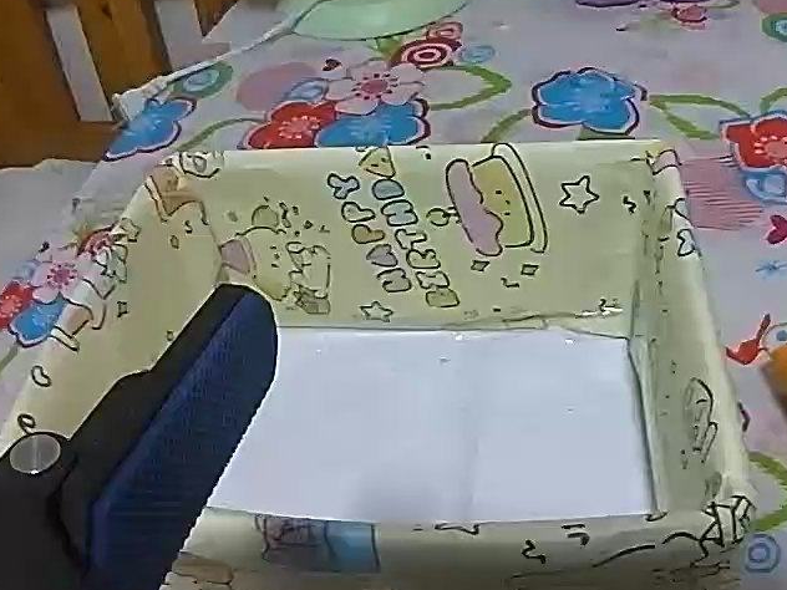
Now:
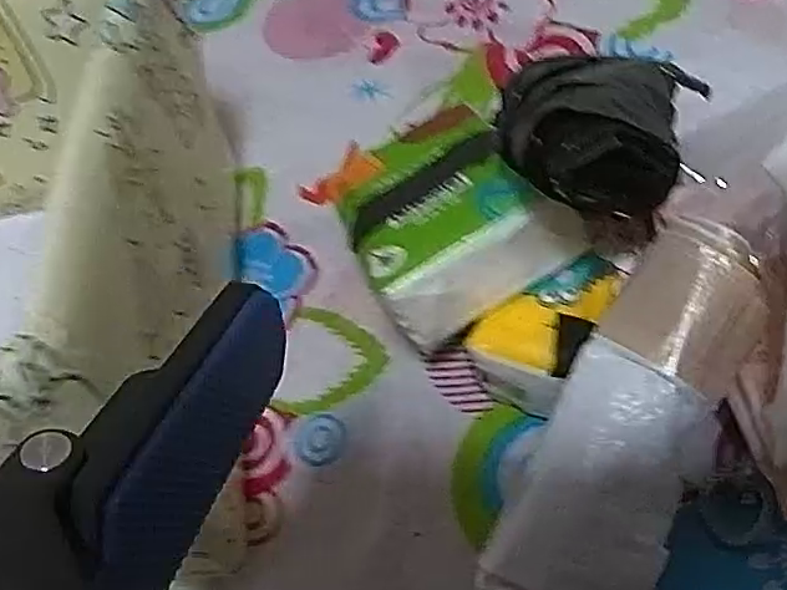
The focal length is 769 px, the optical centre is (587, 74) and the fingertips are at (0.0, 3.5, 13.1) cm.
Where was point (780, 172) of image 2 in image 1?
out of view
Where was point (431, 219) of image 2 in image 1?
out of view
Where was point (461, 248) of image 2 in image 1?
out of view
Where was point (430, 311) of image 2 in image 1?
out of view
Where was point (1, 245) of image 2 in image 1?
[432, 355]
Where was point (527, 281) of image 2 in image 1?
out of view
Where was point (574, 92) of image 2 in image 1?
out of view
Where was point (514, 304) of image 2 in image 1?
out of view
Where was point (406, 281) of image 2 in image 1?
out of view
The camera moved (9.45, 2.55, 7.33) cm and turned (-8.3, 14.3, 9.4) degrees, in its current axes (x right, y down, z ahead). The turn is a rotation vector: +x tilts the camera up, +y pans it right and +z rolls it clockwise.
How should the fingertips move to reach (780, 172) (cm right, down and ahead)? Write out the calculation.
In image 1: out of view, so can't triangulate
Depth ≈ 16.4 cm
Right of the camera = (x - centre x) × depth / focal length = (780 - 587) × 16.4 / 769 = 4.1 cm
Down from the camera = (y - centre y) × depth / focal length = (172 - 74) × 16.4 / 769 = 2.1 cm
Offset = (right, down, depth) - fingertips = (4.1, 2.1, 16.4) - (0.0, 3.5, 13.1) = (4.1, -1.4, 3.3) cm
Between the fingers? no
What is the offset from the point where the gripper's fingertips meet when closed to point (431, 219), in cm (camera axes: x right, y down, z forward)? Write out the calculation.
In image 1: out of view, so can't triangulate
Depth ≈ 18.9 cm
Right of the camera ≈ -4.0 cm
Down from the camera ≈ 3.7 cm
Offset = (right, down, depth) - fingertips = (-4.0, 3.7, 18.9) - (0.0, 3.5, 13.1) = (-4.0, 0.2, 5.8) cm
Between the fingers? no
